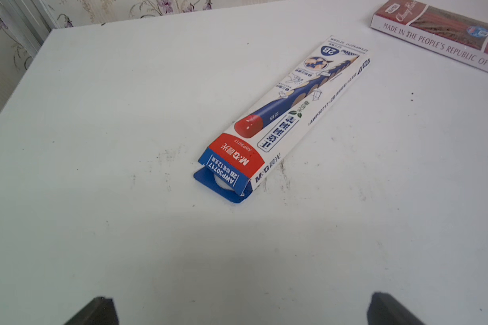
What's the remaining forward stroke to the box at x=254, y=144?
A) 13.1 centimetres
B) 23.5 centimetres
A
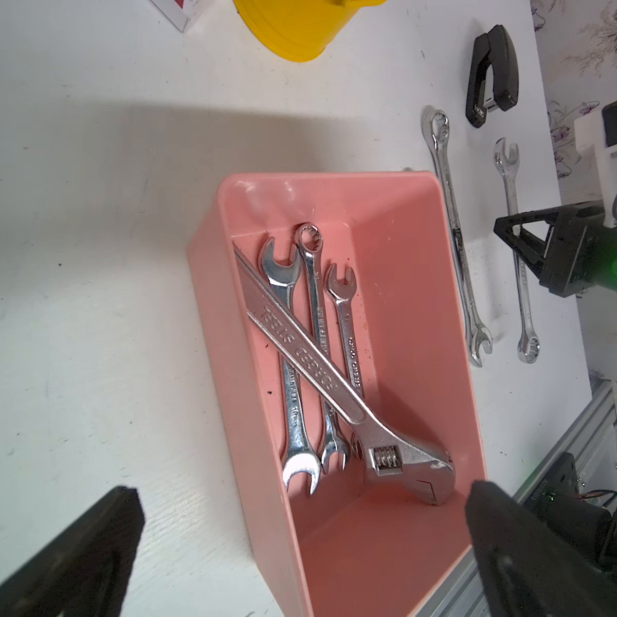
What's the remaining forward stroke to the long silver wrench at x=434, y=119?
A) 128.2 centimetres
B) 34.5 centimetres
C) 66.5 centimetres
B
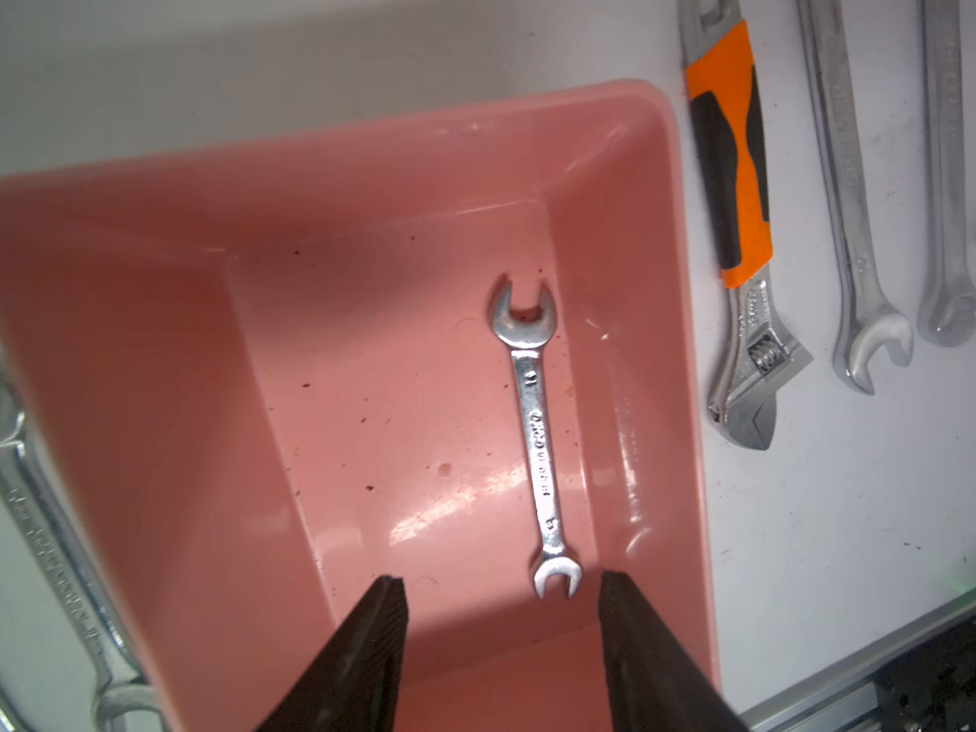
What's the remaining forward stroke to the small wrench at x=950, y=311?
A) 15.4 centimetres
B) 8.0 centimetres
A
